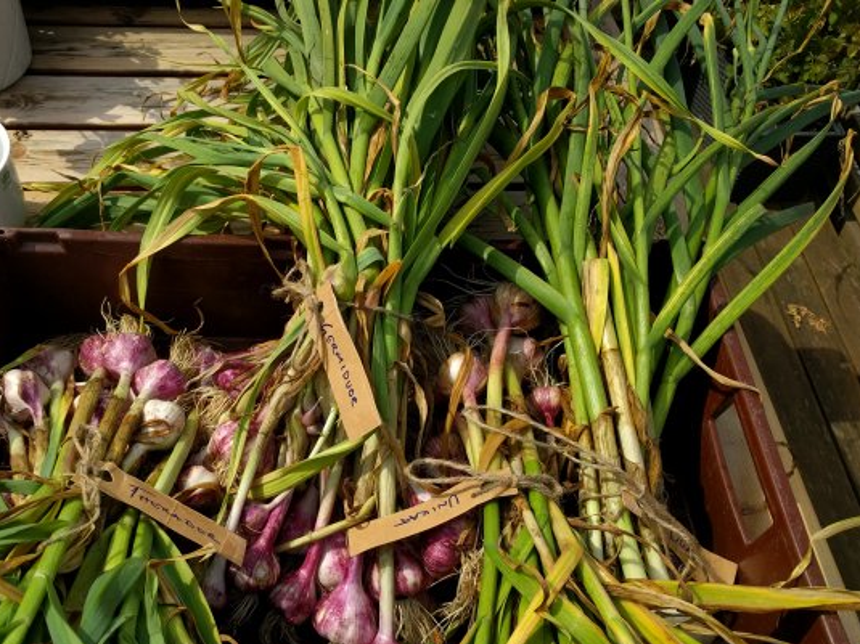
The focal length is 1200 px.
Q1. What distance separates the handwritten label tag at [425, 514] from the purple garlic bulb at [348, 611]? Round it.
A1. Around 7 cm

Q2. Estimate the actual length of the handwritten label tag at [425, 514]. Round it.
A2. Around 10 cm

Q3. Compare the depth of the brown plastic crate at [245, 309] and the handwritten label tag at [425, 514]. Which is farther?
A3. The brown plastic crate

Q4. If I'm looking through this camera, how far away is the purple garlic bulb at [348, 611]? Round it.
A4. Around 69 cm

